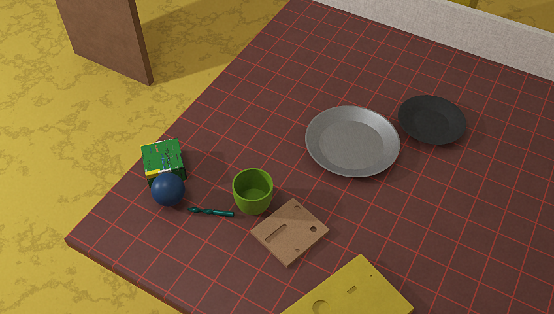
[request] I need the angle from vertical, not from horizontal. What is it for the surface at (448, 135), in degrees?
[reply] 66
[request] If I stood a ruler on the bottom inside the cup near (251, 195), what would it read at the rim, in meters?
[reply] 0.057
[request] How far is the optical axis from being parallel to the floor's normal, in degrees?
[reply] 39
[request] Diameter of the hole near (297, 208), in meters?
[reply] 0.012
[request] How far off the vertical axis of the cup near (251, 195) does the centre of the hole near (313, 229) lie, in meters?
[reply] 0.138
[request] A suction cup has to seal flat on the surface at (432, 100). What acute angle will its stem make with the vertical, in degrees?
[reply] 24
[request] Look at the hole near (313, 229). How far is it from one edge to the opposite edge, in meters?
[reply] 0.013
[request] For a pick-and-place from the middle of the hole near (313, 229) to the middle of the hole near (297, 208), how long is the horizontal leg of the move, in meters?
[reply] 0.057
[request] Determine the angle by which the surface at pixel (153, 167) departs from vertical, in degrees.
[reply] 90
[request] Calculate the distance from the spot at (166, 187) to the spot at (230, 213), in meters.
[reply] 0.133
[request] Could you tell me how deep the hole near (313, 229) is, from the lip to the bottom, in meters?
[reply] 0.008
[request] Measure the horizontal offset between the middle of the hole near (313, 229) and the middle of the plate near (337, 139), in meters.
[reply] 0.240
